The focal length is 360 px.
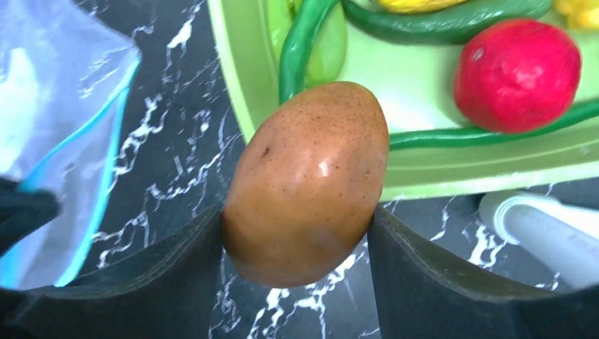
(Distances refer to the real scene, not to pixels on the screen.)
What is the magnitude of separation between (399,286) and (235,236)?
6.0cm

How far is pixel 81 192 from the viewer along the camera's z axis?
1.185ft

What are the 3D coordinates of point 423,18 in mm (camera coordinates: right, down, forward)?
(91, -111, 263)

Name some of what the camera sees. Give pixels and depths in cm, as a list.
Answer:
- lime-green tray (234, 39): 24.4 cm
- white tube (564, 233): 17.5 cm

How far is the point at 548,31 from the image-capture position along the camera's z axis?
0.215 meters

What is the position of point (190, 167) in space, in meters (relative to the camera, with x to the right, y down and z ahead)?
(-0.101, -0.002, 0.337)

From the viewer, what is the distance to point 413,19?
26.5 centimetres

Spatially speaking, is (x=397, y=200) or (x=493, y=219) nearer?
(x=493, y=219)

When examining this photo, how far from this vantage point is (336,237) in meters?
0.123

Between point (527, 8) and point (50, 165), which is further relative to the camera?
point (50, 165)

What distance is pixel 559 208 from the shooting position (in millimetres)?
245

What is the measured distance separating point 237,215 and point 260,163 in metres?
0.021

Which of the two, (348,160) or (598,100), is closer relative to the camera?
(348,160)

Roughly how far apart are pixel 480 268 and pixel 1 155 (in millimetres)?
459

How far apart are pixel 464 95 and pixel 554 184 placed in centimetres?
11.6

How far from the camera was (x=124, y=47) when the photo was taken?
0.337m

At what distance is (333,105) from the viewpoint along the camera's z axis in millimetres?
126

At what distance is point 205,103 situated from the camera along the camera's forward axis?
0.328m
